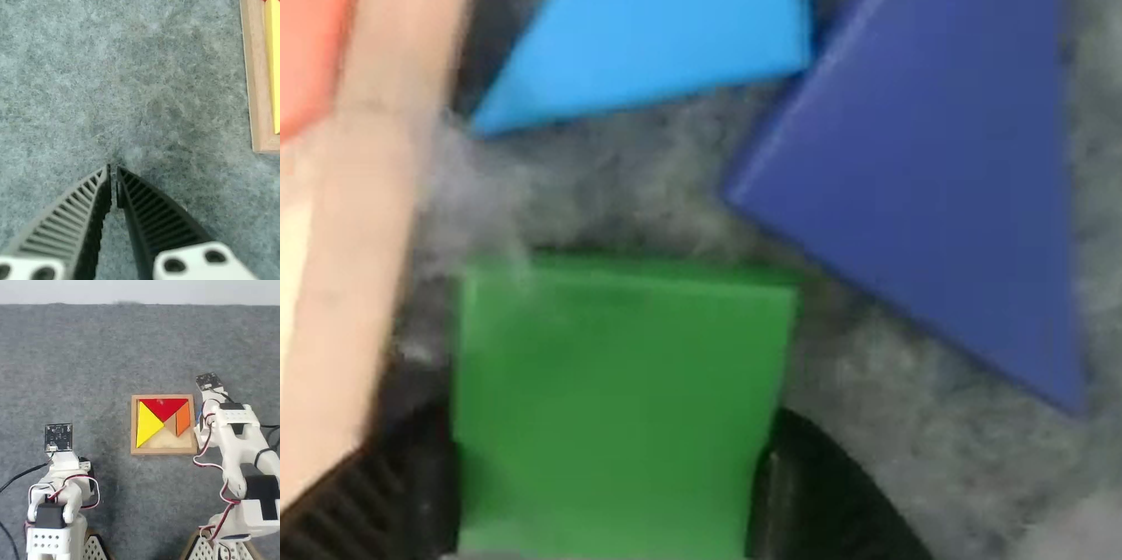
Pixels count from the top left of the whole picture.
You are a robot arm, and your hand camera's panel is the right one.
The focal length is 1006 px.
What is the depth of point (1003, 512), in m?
0.12
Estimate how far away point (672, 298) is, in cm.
10.5
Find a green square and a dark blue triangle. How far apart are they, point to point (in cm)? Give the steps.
Green square: at (625, 409), depth ≈ 11.0 cm
Dark blue triangle: at (936, 172), depth ≈ 10.0 cm
Gap across the image ≈ 3.9 cm
Depth gap = 11.0 - 10.0 = 1.0 cm
Straight-line distance = √(gap across the image² + depth gap²) = √(3.9² + 1.0²) = 4.0 cm
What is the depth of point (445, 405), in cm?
11.5
